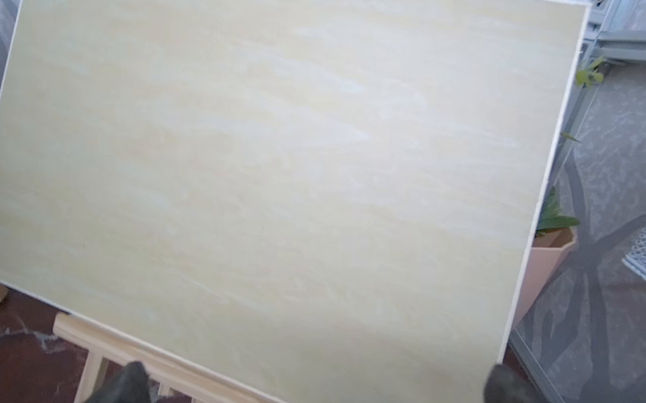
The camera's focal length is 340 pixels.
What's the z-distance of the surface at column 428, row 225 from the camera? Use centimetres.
Approx. 22.9 cm

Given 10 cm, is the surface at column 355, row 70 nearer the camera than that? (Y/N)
N

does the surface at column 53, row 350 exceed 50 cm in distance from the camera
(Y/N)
N

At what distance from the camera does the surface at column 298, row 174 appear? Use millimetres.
Approx. 244 mm

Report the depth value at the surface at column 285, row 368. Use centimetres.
Approx. 24.6 cm

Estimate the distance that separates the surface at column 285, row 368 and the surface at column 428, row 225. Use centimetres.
Approx. 13.9 cm

